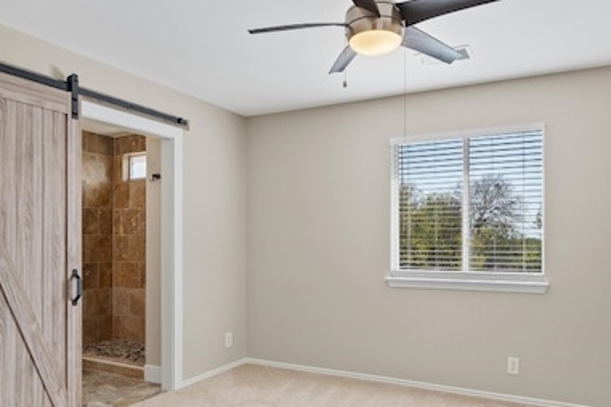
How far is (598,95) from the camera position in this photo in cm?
361

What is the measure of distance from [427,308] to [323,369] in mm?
1216

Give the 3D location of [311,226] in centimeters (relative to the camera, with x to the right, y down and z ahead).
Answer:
(7, 23, 484)

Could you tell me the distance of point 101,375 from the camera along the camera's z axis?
15.9ft

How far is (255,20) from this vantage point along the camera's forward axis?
9.82 feet

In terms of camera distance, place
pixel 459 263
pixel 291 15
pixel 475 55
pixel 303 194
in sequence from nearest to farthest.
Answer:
pixel 291 15 < pixel 475 55 < pixel 459 263 < pixel 303 194

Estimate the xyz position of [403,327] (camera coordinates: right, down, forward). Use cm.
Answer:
(87, 110, 429)

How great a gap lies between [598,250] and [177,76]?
3473 mm

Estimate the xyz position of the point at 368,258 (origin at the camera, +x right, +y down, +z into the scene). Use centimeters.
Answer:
(58, 51, 452)

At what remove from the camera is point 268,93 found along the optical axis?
14.6 ft

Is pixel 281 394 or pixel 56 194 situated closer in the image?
pixel 56 194

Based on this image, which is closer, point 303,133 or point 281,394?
point 281,394

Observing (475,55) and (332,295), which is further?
(332,295)

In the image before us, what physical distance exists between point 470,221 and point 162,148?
8.87 ft

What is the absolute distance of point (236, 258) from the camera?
16.7 feet

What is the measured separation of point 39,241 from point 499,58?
3307 mm

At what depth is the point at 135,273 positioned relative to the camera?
20.3 feet

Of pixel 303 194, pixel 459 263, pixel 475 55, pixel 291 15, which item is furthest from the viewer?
pixel 303 194

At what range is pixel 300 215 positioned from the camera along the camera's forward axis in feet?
16.1

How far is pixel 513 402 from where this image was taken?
3722 millimetres

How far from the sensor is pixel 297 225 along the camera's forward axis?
16.2 feet

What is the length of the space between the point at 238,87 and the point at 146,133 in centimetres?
84

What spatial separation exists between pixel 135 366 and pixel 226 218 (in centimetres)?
165
